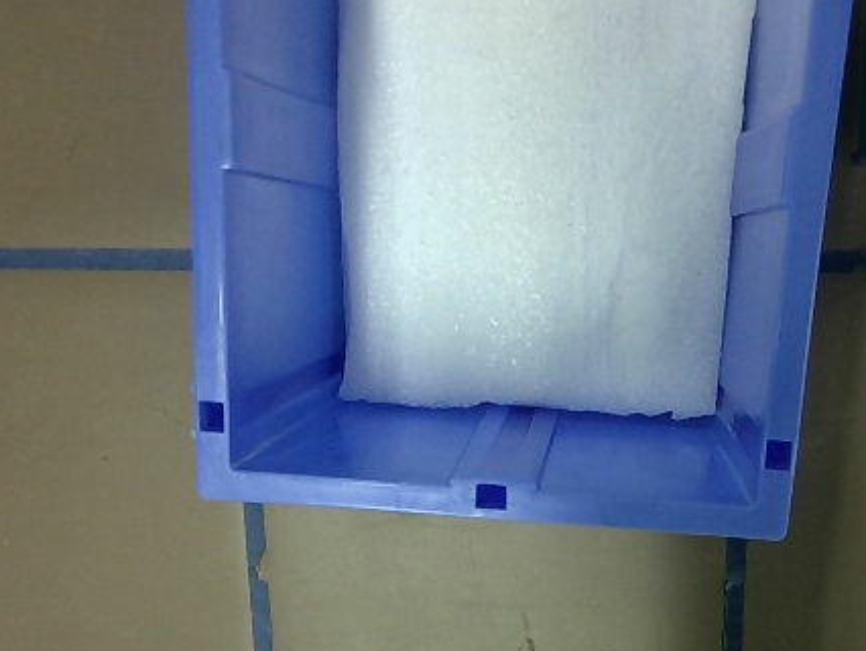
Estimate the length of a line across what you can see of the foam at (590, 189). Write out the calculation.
Actual span ≈ 15.9 cm
Edge pixels: (342, 189), (728, 189)
Span in the image = 728 - 342 = 386 px
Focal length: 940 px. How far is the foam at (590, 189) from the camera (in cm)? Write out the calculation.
Depth = focal length * actual span / span in the image = 940 * 15.9 / 386 = 38.7 cm
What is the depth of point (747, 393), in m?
0.35
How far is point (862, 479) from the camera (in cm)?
45.4
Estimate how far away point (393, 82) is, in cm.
37.9
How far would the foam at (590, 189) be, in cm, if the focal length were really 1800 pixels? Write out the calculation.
Depth = focal length * actual span / span in the image = 1800 * 15.9 / 386 = 74.1 cm
